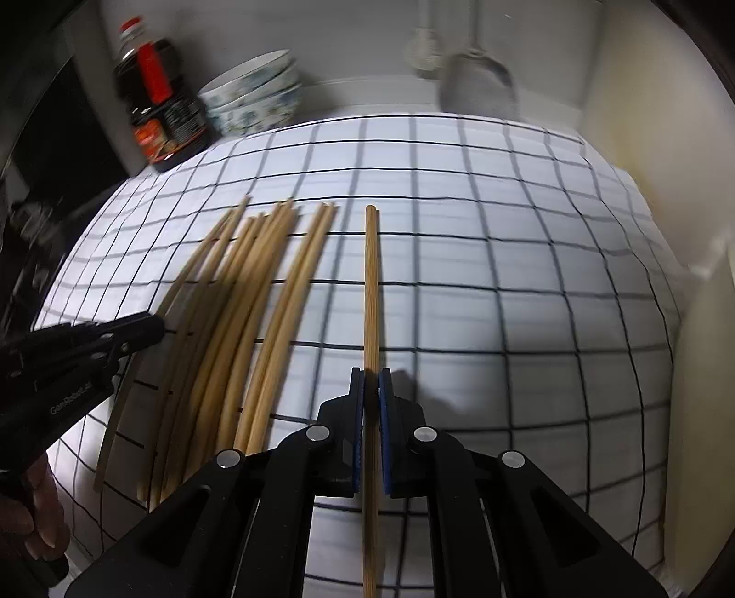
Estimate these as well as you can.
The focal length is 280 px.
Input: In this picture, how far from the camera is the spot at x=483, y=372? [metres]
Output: 0.126
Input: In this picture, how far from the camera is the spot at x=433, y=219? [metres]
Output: 0.178
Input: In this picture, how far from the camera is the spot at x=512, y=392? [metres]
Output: 0.120
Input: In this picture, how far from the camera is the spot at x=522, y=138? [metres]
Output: 0.209
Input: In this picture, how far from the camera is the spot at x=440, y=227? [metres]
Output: 0.174
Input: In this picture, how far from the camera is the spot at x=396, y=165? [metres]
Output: 0.212
